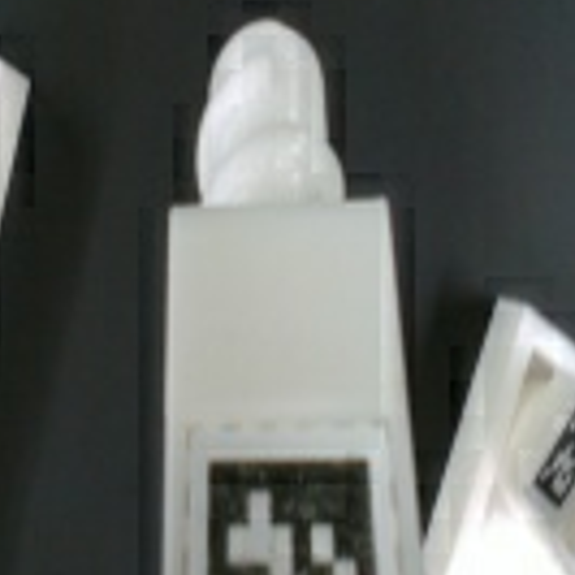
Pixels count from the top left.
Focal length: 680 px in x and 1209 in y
The z-distance from the camera to pixel (144, 412) is 10.8 in.
The distance from the camera to pixel (10, 495) is 10.7 in.
The depth of pixel (490, 222) is 10.9 in.
The camera sees pixel (460, 339) at a depth of 10.9 in.
The z-distance from the camera to pixel (555, 283) is 11.0 in.
